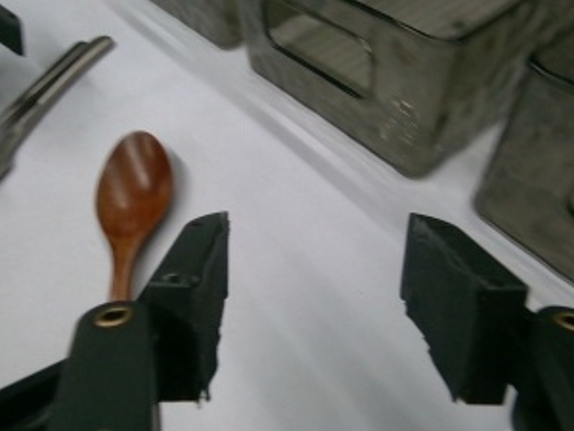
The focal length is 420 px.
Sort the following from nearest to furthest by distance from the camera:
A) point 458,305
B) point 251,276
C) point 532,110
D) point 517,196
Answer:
point 458,305 → point 532,110 → point 517,196 → point 251,276

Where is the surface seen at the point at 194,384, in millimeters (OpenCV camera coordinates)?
(-16, 29, 72)

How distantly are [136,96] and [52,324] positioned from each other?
16.2cm

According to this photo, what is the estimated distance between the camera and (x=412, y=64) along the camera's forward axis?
0.541ft

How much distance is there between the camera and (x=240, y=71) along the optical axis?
28.2 centimetres

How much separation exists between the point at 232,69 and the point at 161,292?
24.5 centimetres

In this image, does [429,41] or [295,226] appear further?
[295,226]

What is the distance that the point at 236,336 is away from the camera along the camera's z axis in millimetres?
171

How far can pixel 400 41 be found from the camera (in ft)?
0.53

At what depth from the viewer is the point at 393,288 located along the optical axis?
0.18 metres

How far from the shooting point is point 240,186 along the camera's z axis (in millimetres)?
220

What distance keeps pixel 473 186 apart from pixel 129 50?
0.876ft

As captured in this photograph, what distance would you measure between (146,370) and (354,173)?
17.5 cm

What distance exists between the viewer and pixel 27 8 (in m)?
0.39

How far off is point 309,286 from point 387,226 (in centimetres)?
4.7

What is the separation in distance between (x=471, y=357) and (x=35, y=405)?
71mm

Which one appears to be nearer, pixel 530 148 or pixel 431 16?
pixel 530 148

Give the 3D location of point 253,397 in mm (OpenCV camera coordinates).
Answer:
(-13, 68, 156)

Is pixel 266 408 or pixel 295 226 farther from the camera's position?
pixel 295 226

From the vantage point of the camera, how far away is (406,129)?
191 millimetres

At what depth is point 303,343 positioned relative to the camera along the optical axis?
16.6 centimetres

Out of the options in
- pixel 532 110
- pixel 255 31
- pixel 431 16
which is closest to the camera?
pixel 532 110

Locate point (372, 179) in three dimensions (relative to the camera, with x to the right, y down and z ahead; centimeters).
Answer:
(4.3, -1.8, 21.3)
